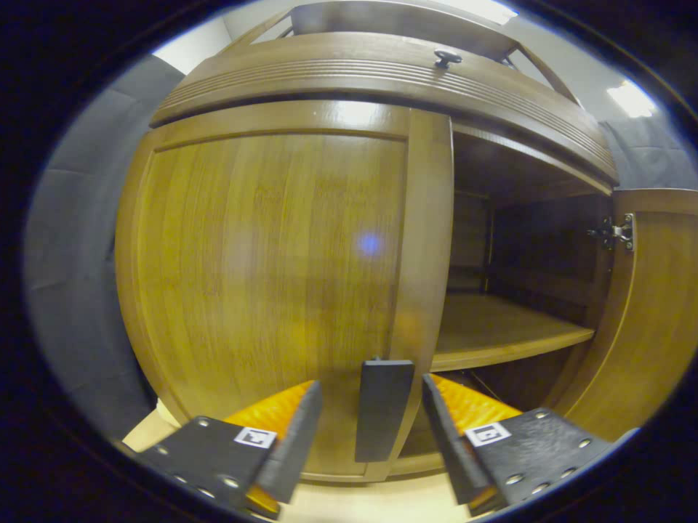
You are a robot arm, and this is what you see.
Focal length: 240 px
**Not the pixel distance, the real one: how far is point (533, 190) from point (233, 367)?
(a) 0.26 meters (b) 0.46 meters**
(b) 0.46 meters

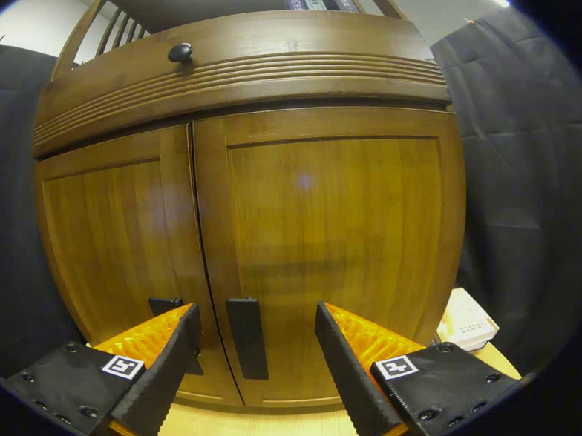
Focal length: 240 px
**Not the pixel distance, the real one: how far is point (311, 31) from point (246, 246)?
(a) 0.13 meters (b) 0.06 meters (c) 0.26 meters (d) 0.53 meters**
(c) 0.26 meters

